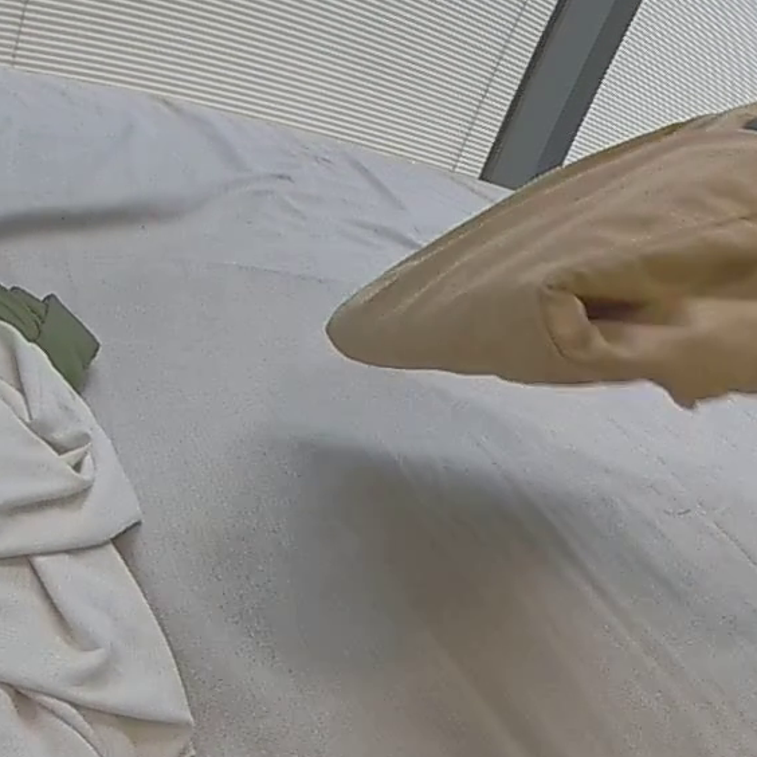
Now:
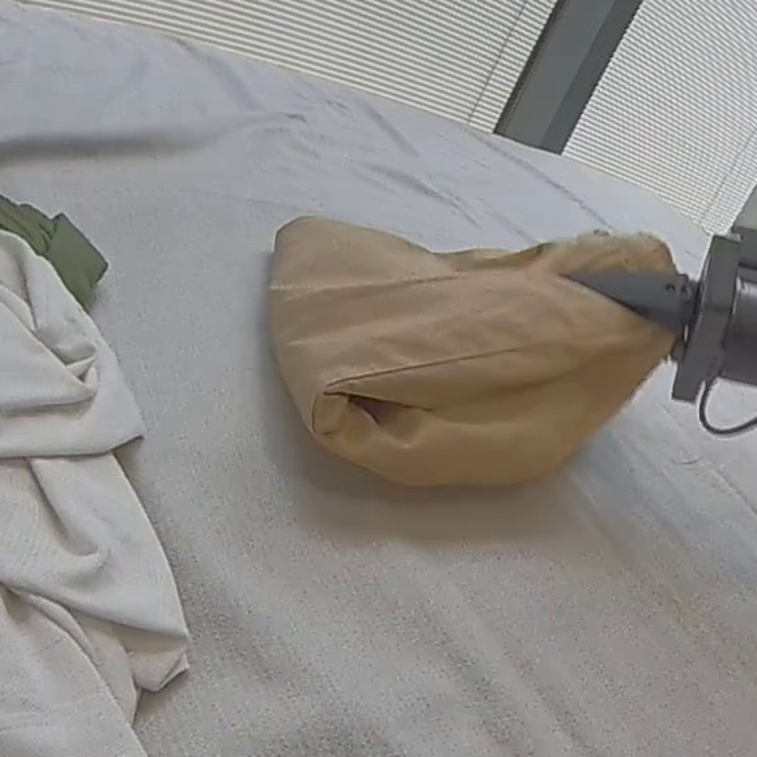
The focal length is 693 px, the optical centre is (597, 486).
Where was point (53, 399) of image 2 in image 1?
[50, 493]
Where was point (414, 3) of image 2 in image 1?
[395, 54]
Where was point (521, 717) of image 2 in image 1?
out of view
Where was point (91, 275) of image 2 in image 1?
[84, 357]
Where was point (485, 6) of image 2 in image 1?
[466, 53]
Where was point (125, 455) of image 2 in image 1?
[124, 543]
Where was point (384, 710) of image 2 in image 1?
out of view
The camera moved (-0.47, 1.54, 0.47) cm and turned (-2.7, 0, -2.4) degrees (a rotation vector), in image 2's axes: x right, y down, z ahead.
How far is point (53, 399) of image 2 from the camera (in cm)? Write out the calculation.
Match in image 1: (50, 493)
Lens distortion: too large to triangulate
Estimated depth ≈ 20.4 cm
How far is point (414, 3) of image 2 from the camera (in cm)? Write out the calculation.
Match in image 1: (395, 54)
Lens distortion: too large to triangulate
Estimated depth ≈ 111.9 cm
